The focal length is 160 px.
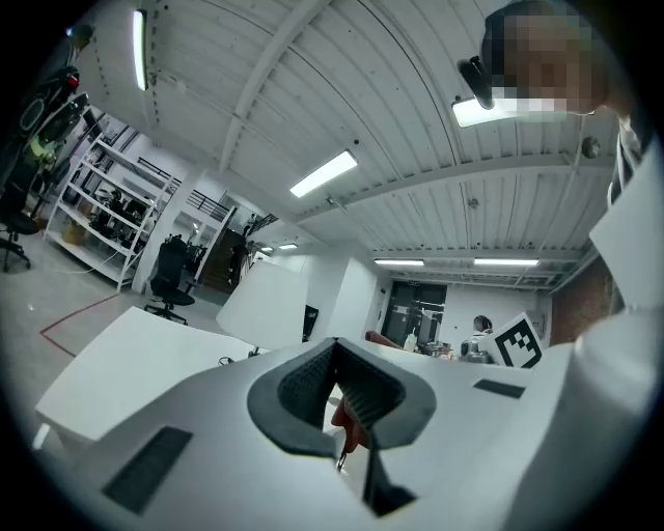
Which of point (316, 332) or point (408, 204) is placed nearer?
point (408, 204)

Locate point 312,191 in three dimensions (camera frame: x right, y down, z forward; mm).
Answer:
(-355, -1366, 2729)

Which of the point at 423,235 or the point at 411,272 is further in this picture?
the point at 411,272

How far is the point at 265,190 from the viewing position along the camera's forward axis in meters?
3.10

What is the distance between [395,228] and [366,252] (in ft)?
4.32

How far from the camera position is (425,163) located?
151.2 cm

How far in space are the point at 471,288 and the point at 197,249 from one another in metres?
9.08

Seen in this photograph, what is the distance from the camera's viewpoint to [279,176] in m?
2.58

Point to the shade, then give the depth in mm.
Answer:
[265, 307], 312 mm

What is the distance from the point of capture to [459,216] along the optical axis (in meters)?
2.01

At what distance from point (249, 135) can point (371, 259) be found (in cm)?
389.5

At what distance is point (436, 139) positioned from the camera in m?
1.19

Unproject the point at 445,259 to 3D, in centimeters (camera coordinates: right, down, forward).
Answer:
(241.8, -11.3, 291.8)

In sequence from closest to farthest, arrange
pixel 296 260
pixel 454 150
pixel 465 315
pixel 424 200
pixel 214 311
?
pixel 454 150 < pixel 424 200 < pixel 214 311 < pixel 465 315 < pixel 296 260

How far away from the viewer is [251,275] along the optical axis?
0.35 meters

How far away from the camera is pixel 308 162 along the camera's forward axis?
6.865 ft

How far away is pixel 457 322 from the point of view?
10.989 ft

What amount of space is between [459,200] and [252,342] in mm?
2676
